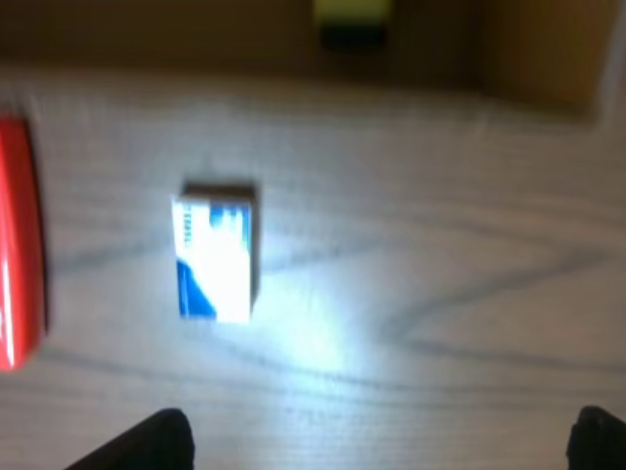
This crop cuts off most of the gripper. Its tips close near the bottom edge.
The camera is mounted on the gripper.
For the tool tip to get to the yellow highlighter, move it 1 cm to the left, 7 cm up and 11 cm forward.
